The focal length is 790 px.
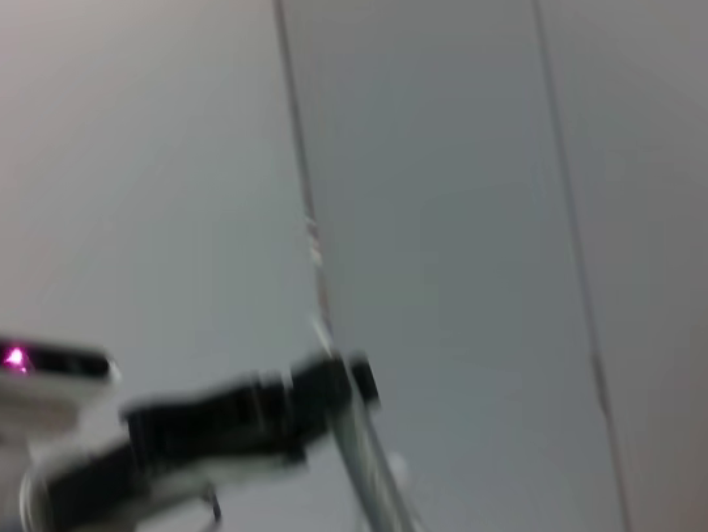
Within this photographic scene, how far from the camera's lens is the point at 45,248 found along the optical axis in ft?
2.668

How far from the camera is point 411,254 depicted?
79.6cm

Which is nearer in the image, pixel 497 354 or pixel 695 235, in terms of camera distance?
pixel 695 235

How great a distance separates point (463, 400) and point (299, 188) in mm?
351

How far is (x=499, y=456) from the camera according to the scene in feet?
2.354

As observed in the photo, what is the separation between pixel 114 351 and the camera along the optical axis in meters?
0.831

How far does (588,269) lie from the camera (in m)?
0.613

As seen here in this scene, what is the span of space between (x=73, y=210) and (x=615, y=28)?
0.554 meters

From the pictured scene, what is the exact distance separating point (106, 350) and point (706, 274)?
58.0 centimetres

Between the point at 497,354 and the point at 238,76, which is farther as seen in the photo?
the point at 238,76

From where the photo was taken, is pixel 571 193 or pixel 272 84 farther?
pixel 272 84

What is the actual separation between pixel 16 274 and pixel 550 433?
1.752ft

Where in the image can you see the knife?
(381,494)

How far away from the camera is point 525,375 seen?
680 mm

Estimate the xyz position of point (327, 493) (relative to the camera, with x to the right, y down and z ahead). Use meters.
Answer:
(-0.031, 0.266, 0.922)

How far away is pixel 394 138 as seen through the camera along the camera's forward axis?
31.64 inches

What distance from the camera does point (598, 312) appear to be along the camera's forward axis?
0.609 metres

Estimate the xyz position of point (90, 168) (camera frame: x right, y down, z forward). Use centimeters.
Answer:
(-27.7, -10.3, 84.6)
